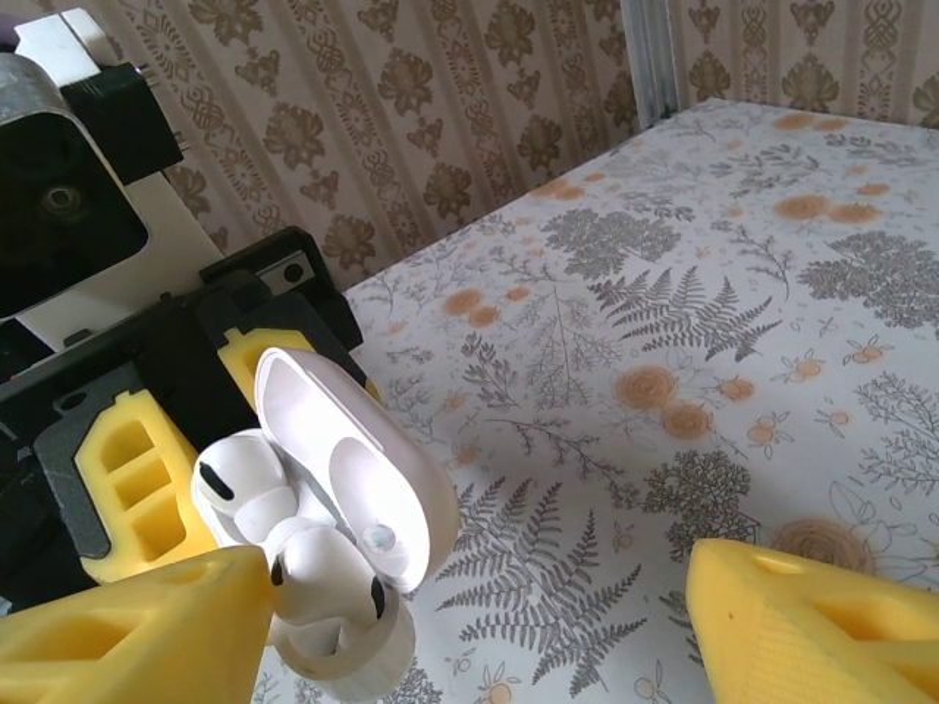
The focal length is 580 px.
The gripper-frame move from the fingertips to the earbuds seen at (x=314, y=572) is 27 millimeters to the left, 1 millimeter down and 0 millimeters forward.
